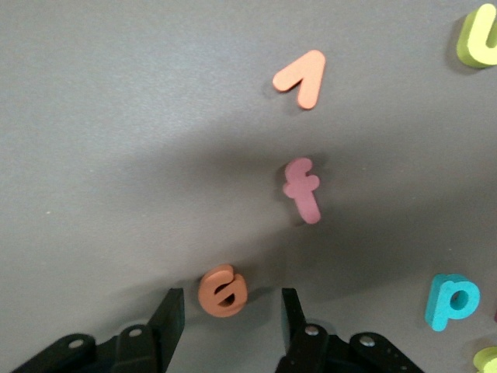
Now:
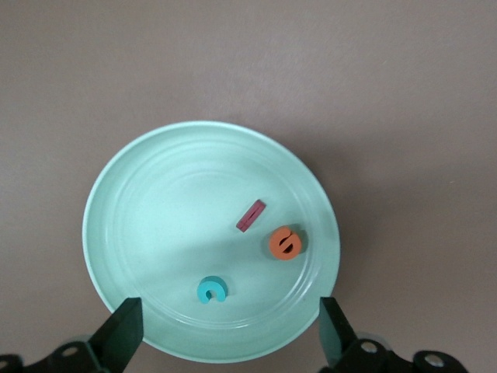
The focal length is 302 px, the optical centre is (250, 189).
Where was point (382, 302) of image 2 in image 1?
out of view
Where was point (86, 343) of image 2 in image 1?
on the gripper
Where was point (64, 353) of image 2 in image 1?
on the gripper
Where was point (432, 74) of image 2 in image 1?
out of view
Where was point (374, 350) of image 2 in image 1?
on the gripper
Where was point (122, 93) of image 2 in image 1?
out of view
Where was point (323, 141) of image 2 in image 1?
out of view
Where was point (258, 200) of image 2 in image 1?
out of view
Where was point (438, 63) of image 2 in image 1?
out of view
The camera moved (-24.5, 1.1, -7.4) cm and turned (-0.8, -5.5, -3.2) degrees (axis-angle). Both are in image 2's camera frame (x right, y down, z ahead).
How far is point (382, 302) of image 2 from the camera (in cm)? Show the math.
Match in image 1: out of view, so can't triangulate
Depth by eye: about 25.8 cm
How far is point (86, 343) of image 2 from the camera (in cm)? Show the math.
Match in image 1: it moves with the camera, so can't triangulate
Depth by eye: about 10.9 cm
